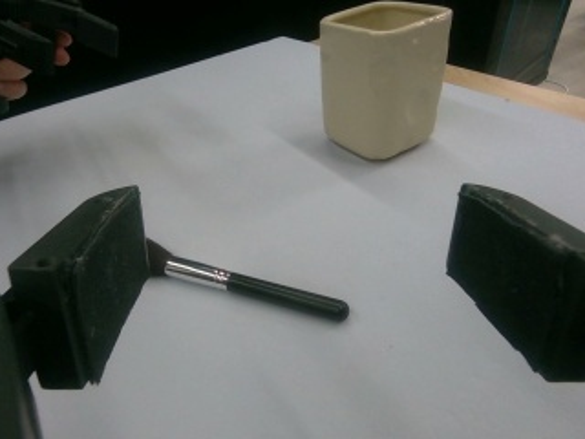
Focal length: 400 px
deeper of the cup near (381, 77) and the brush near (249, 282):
cup
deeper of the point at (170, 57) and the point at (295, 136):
point at (170, 57)
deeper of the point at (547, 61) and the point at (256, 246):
point at (547, 61)
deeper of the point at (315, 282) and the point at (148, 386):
point at (315, 282)
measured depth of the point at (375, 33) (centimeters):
28.0
